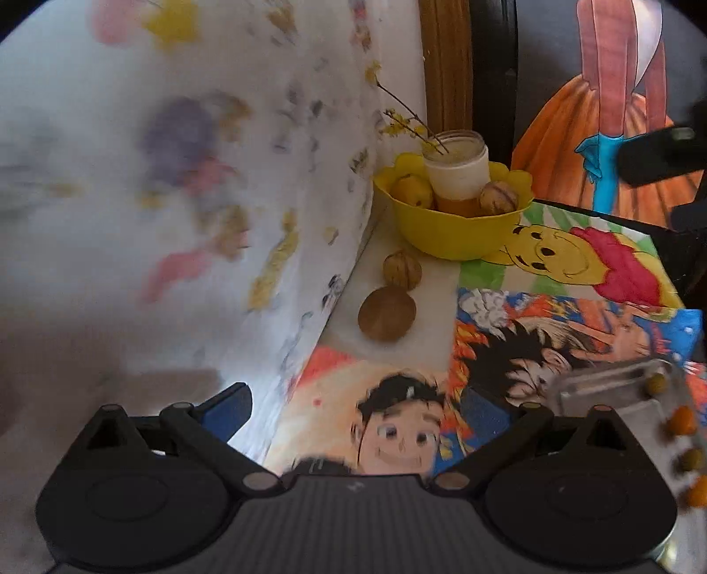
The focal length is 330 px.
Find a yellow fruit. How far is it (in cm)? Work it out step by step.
Pixel: (412, 189)
Edges: (392, 185), (433, 194)
Size in pixels = sqrt((433 - 392)^2 + (194 - 185)^2) = 42 px
Actual size ≈ 5.2 cm
Distance = focal length * actual size / size in pixels = 330 * 5.2 / 42 = 40.9 cm
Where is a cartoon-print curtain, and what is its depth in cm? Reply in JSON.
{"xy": [176, 176], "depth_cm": 10.8}
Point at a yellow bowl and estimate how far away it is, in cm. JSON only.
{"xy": [459, 229], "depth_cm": 35.6}
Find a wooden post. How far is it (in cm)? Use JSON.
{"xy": [446, 66], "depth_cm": 38.5}
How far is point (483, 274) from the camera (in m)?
0.406
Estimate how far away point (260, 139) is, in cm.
14.9
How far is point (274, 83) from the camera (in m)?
0.143
